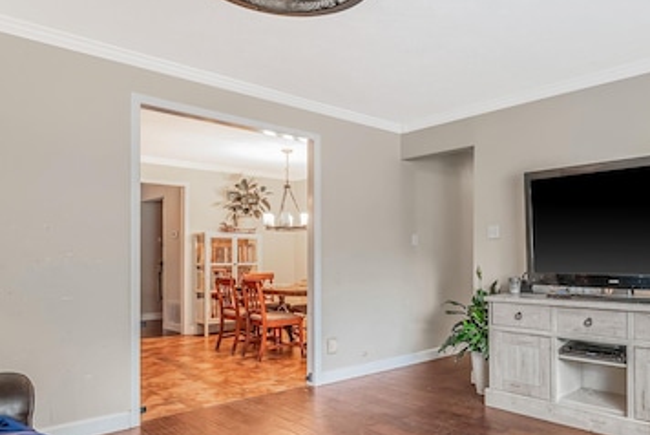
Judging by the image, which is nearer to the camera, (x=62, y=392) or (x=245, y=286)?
(x=62, y=392)

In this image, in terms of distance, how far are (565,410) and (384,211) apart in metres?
2.64

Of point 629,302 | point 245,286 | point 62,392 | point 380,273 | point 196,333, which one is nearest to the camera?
point 629,302

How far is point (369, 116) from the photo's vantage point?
15.8 ft

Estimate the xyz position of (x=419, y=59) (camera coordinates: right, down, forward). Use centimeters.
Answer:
(69, -109, 337)

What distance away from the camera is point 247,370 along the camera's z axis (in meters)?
5.02

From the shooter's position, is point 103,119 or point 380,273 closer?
point 103,119

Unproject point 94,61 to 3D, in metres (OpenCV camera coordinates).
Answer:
(-1.42, -0.98, 3.58)

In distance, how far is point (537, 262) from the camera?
3.35 meters

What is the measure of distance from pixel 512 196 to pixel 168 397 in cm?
333

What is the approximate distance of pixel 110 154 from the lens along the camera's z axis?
3.58 metres

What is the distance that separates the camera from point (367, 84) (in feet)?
12.9

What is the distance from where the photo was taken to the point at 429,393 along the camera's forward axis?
377 centimetres

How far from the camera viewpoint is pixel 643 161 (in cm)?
279

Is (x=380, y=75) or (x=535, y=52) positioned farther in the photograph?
(x=380, y=75)

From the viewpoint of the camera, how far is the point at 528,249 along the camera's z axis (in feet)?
11.2

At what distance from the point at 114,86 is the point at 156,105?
0.27 meters

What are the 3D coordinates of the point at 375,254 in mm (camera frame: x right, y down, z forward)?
(542, 389, 4765)

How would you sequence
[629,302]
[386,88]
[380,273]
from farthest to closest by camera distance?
[380,273] → [386,88] → [629,302]

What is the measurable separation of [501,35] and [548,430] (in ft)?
8.38

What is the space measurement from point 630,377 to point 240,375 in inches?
140

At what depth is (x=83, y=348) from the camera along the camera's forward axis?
3375mm

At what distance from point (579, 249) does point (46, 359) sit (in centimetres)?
355
